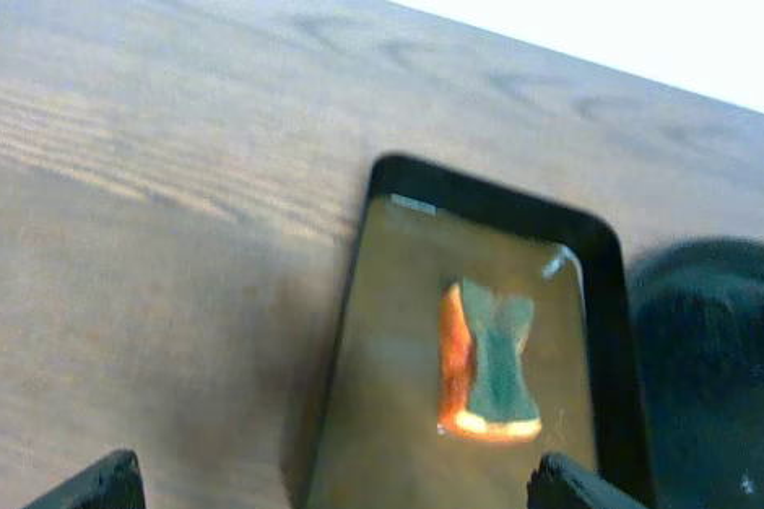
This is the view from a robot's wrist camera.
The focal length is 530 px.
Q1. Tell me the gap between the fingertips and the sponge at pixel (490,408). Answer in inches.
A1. 8 inches.

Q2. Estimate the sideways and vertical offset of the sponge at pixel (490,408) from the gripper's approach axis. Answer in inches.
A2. Right by 3 inches, down by 4 inches.

